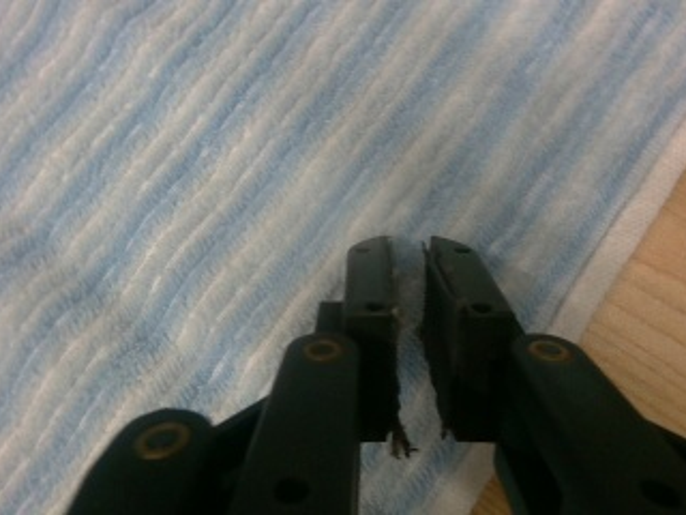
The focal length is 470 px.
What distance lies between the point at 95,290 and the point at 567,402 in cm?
11.2

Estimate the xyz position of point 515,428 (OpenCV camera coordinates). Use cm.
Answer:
(2.6, 2.6, 6.9)

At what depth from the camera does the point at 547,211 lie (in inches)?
4.50

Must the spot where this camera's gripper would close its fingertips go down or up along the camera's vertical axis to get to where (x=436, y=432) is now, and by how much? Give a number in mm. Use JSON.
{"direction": "down", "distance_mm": 30}

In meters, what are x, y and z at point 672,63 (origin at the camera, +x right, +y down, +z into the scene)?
(0.086, -0.050, 0.117)

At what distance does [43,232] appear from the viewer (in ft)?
0.409

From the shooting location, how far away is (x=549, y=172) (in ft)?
0.379

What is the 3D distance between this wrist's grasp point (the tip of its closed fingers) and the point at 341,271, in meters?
0.015

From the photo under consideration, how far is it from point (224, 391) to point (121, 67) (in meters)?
0.092

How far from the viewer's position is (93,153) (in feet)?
0.416

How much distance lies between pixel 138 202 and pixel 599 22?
0.428ft

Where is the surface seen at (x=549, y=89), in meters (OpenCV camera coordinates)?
(0.054, -0.044, 0.119)

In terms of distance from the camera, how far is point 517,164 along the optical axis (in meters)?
0.117

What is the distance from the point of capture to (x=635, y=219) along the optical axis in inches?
4.42

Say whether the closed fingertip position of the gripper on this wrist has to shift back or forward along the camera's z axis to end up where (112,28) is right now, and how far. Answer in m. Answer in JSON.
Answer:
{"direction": "forward", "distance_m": 0.019}

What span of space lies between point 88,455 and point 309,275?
0.228 feet

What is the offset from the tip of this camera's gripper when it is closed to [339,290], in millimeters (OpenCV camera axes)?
(-14, 2, 4)

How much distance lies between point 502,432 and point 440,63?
0.305 feet

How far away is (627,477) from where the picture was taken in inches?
1.90

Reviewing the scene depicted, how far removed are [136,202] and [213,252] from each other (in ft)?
0.082

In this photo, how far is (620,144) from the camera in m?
0.115

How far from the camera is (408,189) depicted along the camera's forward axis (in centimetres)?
11.8
